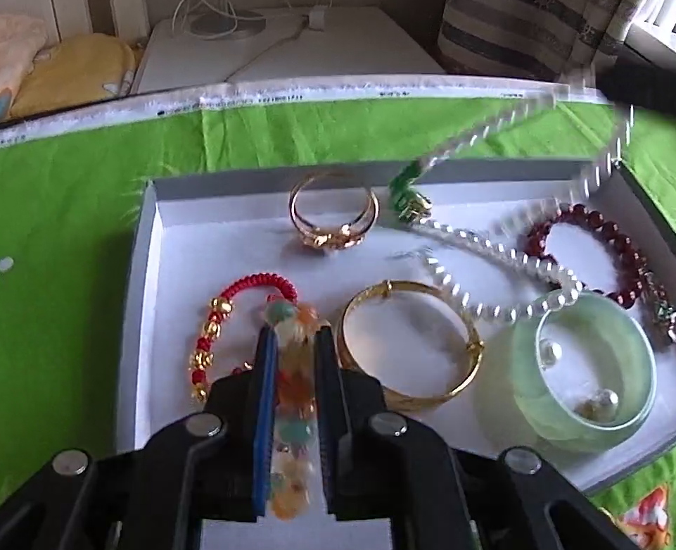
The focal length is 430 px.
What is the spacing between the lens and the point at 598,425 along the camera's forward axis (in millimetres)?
144

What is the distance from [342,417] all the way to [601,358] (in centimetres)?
15.8

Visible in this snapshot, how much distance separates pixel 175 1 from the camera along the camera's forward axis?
2.408 feet

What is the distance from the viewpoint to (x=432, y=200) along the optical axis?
0.231m

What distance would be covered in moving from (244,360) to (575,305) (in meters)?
0.152

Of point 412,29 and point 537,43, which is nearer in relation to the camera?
point 537,43

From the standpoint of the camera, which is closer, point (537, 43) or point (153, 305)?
point (153, 305)

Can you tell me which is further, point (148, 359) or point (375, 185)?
point (375, 185)

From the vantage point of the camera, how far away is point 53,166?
0.766 ft

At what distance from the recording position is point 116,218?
21.2 centimetres

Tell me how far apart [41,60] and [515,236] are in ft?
2.806

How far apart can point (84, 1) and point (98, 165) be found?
0.736 m

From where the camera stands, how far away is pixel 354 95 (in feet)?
1.011

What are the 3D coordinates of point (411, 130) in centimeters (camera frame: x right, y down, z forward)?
(5.2, -9.9, 28.6)

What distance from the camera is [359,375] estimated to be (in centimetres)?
10.0

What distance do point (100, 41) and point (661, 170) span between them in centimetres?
92.3

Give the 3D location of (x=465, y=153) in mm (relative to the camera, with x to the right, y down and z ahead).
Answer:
(87, -80, 276)

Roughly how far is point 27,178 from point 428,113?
28.8 cm

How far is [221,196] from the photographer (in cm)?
20.3

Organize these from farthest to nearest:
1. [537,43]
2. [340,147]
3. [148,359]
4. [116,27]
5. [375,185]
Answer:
[116,27] → [537,43] → [340,147] → [375,185] → [148,359]

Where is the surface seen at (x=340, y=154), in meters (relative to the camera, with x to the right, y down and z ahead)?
(0.002, -0.074, 0.262)

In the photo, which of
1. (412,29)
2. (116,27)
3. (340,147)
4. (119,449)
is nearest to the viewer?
(119,449)

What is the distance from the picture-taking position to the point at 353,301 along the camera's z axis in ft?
0.603
